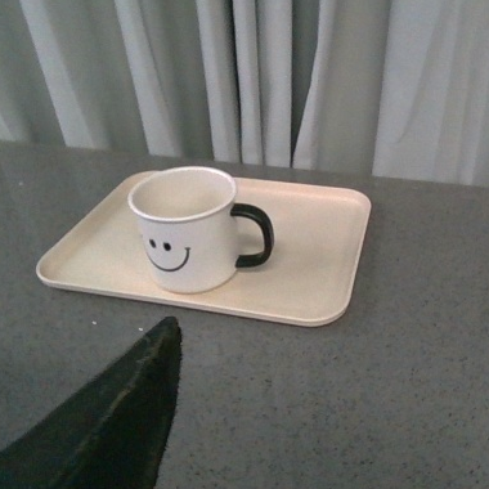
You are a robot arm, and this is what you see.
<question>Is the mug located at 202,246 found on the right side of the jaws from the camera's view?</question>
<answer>No</answer>
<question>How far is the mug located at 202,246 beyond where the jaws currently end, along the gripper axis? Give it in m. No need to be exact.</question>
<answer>0.30 metres</answer>
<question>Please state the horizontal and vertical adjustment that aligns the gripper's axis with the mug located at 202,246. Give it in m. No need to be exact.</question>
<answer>0.11 metres to the left and 0.17 metres down</answer>
